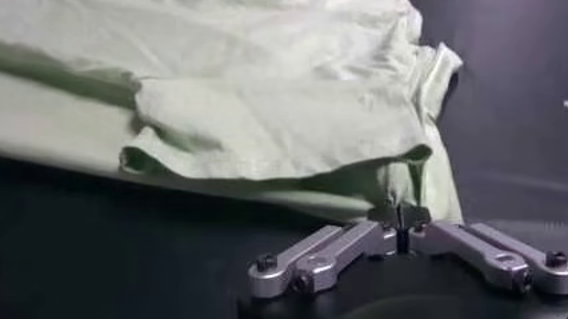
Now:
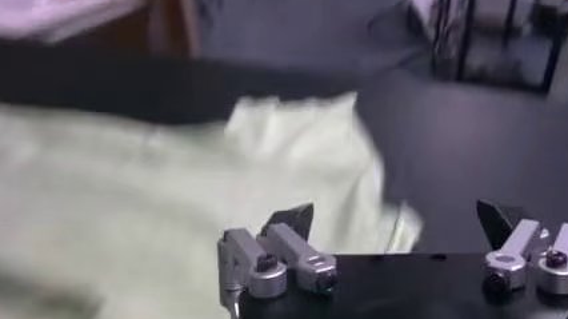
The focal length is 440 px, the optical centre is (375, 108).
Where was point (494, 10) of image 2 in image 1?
out of view
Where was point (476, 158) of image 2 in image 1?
[524, 35]
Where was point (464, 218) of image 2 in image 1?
[511, 87]
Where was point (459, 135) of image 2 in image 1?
[504, 14]
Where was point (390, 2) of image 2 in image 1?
out of view
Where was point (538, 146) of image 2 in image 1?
out of view
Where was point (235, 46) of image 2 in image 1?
out of view
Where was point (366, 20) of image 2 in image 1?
out of view
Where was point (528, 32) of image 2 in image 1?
out of view
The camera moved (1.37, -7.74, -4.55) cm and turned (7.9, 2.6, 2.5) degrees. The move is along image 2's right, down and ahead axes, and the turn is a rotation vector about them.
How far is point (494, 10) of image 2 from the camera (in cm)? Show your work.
Same point in image 1: out of view, so can't triangulate
Estimated depth ~ 400.4 cm
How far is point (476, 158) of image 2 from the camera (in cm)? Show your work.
Same point in image 1: (524, 35)
Lens distortion: small
Without the rotation = (524, 35) rotated by (-7.9, -2.6, -2.5) degrees = (498, 91)
Shift in y = 91 - 158 = -67 px
Pixels from centre = 91 - 108 = -17 px
Depth = (focal length * move down - pixels from centre * move ahead) / shift = (440 * (-7.74) - (-17) * (-4.55)) / (-67) = (-3405.6 - 77.35) / (-67) = -3482.95 / (-67) = 52.0 cm
